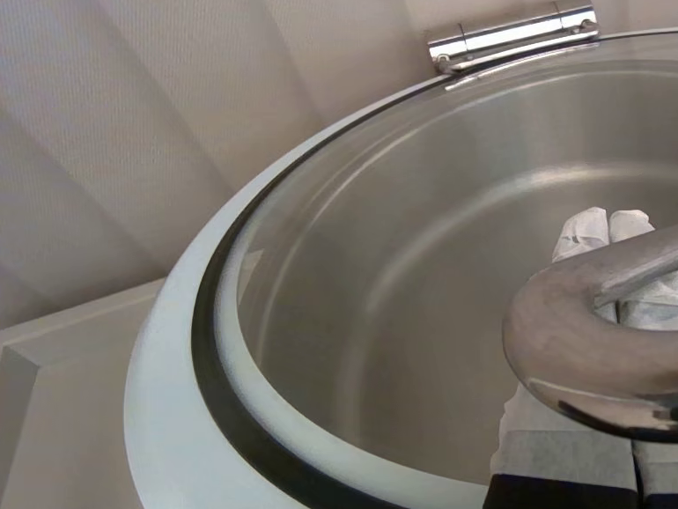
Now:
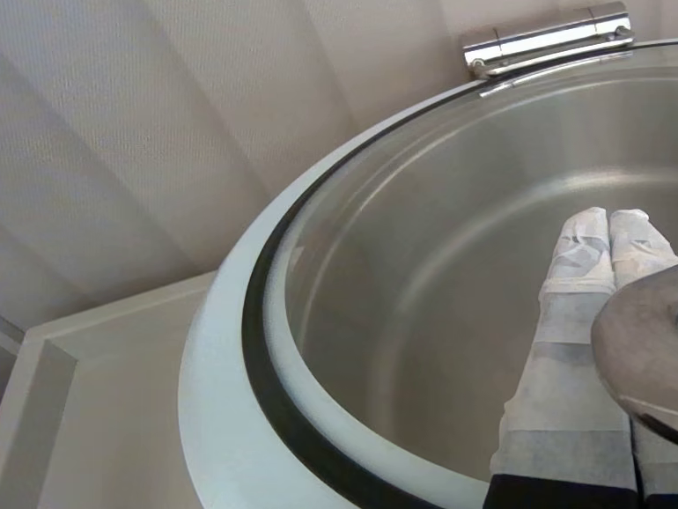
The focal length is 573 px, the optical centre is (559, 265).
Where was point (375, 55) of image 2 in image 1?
[338, 51]
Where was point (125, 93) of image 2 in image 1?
[79, 92]
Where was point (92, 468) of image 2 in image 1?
[54, 475]
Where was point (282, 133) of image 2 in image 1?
[245, 131]
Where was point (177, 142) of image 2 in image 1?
[136, 141]
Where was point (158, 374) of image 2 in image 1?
[124, 378]
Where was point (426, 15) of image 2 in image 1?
[389, 10]
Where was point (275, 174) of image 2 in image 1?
[240, 173]
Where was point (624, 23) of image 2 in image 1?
[590, 16]
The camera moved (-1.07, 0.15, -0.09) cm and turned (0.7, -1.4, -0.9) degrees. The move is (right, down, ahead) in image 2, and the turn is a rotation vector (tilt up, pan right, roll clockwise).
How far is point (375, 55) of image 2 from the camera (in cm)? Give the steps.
Match in image 1: (338, 51)
Lens distortion: small
Corrected for the turn = (338, 51) rotated by (-0.7, 1.4, 0.9) degrees = (358, 58)
Shift in x = 358 - 375 = -17 px
Pixels from centre = 358 - 559 = -201 px
Depth = (focal length * move right - pixels from centre * move ahead) / shift = (573 * (-1.07) - (-201) * (-0.09)) / (-17) = (-613.11 - 18.09) / (-17) = -631.2 / (-17) = 37.1 cm
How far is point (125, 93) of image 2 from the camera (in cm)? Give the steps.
Match in image 1: (79, 92)
Lens distortion: too large to triangulate
Depth by eye: about 35.1 cm
